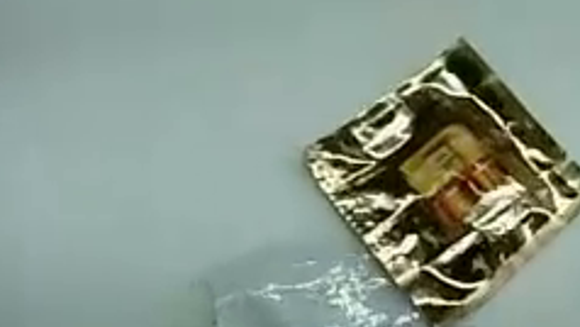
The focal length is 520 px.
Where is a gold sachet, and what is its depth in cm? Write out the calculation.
Pixel: (447, 176)
Opposite edges: (380, 97), (520, 263)
Span in the image = √((520 - 380)² + (263 - 97)²) = 217 px
Real span ≈ 6.4 cm
Depth = focal length · real span / span in the image = 520 · 6.4 / 217 = 15.3 cm
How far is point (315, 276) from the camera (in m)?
0.136
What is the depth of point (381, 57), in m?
0.163
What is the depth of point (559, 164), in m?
0.146
